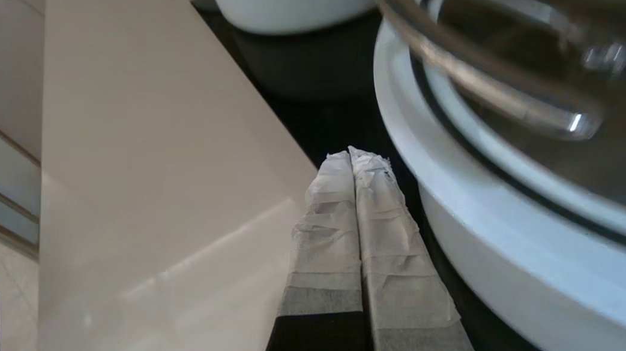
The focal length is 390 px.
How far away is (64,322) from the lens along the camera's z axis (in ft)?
1.038

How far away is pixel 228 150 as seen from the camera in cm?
38.7

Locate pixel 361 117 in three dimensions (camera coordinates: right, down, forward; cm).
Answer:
(4.5, -5.5, 36.1)

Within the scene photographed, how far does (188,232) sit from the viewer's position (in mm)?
335

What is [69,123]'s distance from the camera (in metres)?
0.524

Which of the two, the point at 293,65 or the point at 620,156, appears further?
the point at 293,65

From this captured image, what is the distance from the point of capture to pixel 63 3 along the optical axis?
2.816 feet

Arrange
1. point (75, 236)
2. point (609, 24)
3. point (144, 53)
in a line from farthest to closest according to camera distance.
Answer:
point (144, 53) → point (75, 236) → point (609, 24)

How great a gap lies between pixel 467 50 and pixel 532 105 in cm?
3.0

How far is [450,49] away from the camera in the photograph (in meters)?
0.122

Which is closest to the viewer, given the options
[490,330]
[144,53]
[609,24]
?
[490,330]

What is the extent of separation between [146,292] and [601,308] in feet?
0.982

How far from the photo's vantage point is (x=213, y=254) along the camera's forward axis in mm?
311

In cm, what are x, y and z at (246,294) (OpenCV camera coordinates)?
(-4.8, 8.7, 27.8)

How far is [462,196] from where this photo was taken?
151 millimetres

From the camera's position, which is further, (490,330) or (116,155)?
(116,155)

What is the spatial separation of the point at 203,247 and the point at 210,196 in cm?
5.4

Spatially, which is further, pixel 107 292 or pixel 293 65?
pixel 293 65

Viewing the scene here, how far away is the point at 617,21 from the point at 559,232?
25.2 cm

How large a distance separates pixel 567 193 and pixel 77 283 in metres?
0.373

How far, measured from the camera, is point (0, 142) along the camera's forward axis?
1.422 metres

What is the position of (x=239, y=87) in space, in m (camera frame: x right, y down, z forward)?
(-0.085, -0.102, 0.451)

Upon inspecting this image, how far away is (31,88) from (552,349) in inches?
66.92
